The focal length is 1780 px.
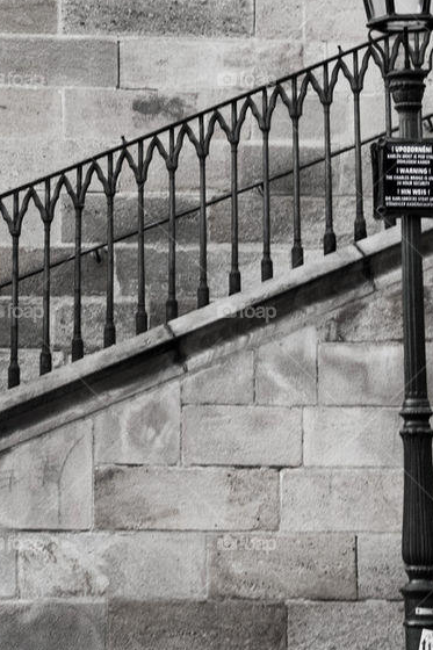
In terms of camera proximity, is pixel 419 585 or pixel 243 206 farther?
pixel 243 206

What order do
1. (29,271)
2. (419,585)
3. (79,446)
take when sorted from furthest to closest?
(29,271)
(79,446)
(419,585)

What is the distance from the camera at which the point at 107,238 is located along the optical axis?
1138 centimetres

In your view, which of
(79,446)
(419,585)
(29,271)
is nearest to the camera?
(419,585)

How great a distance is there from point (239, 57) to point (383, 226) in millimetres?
2156

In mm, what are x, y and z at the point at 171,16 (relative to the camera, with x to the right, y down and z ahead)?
(-312, -2133, 12240)

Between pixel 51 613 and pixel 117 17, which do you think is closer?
pixel 51 613

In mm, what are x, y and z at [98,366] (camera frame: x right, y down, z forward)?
(-641, 222, 9630)

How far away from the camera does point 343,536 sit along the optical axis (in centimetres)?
994

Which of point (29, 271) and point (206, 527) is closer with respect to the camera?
point (206, 527)

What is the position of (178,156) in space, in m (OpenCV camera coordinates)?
(-0.22, -0.99, 10.42)

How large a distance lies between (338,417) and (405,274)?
2044 mm

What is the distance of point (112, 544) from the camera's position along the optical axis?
9.76 meters

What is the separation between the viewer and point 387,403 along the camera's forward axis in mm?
9970

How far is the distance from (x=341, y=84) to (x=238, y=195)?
118 centimetres

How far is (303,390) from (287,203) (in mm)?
2649

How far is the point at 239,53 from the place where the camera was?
12289 mm

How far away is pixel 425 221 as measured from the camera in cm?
1005

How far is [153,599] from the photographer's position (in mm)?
9799

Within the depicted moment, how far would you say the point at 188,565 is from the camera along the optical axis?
9.83 m

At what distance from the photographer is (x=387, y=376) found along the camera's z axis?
32.7 feet

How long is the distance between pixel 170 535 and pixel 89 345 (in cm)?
222

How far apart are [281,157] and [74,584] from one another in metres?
3.79
